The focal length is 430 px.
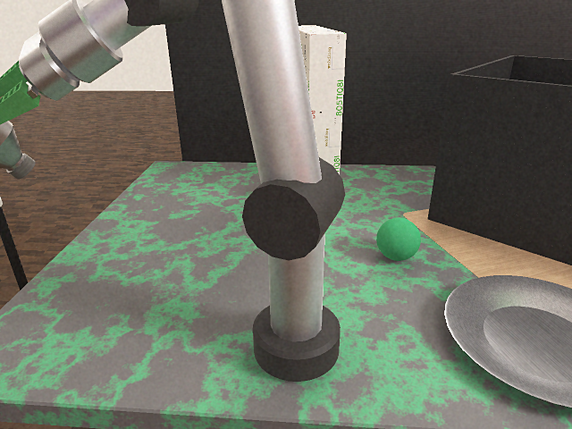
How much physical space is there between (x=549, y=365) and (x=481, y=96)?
33.5cm

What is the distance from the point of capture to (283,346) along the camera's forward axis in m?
0.38

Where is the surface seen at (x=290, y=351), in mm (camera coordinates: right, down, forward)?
(4, 122, 378)

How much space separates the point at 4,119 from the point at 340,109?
1.385 ft

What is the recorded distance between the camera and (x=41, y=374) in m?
0.40

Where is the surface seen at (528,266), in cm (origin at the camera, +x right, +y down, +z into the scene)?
(31.4, 6.8, 55.2)

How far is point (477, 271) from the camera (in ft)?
1.79

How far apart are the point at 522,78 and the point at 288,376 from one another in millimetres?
663

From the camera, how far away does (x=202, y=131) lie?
1.11 meters

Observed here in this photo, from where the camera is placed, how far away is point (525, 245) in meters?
0.58

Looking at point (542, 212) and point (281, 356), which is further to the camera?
point (542, 212)

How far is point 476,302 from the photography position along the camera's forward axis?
18.62 inches

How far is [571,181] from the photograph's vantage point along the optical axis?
521 millimetres

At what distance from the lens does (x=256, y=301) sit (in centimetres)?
49.6

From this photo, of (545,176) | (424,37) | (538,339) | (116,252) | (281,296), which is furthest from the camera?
(424,37)

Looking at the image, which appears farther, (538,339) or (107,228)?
(107,228)

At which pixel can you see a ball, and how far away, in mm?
[399, 239], 536 mm
